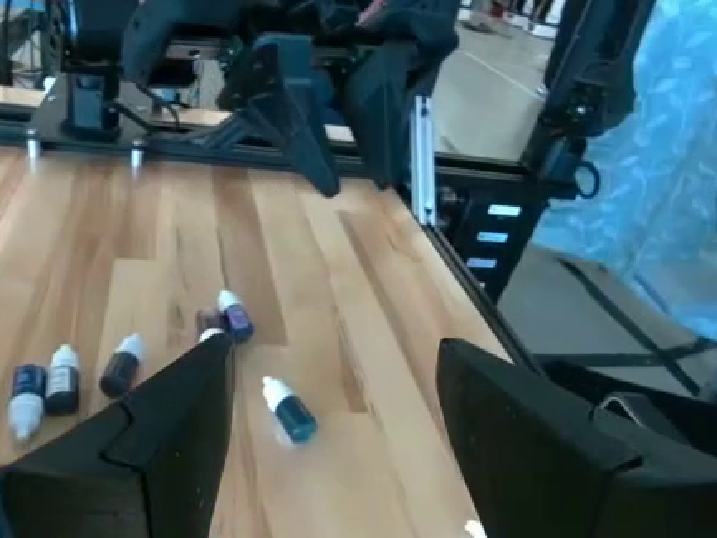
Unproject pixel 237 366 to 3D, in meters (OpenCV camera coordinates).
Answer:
(-0.082, 0.066, 0.353)

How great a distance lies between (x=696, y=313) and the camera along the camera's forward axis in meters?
0.828

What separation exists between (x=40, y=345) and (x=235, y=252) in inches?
7.46

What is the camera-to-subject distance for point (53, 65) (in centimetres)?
52.0

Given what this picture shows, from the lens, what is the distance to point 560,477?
0.071m

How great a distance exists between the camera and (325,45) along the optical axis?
0.957ft

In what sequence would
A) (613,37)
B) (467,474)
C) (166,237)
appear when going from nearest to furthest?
1. (467,474)
2. (166,237)
3. (613,37)

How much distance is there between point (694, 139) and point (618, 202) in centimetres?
43.9

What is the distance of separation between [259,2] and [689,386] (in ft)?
8.055

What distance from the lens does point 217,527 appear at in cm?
26.7

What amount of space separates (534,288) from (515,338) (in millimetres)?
2214

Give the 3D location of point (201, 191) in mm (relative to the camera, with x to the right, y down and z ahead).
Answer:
(-170, -84, 562)

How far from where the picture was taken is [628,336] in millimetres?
2434

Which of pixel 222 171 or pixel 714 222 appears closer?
pixel 222 171

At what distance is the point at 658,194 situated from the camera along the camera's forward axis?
264.1cm

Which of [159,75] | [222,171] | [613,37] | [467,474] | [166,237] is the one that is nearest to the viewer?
[467,474]

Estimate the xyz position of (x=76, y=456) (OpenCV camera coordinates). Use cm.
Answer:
(-3.2, 2.1, 5.7)

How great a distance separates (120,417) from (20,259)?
16.12 inches

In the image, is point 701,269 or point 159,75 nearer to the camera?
point 159,75

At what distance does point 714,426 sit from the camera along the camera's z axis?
2.315 ft

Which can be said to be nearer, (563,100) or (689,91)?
(563,100)

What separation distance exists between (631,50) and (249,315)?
1.951ft

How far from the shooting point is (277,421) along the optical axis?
0.334 meters
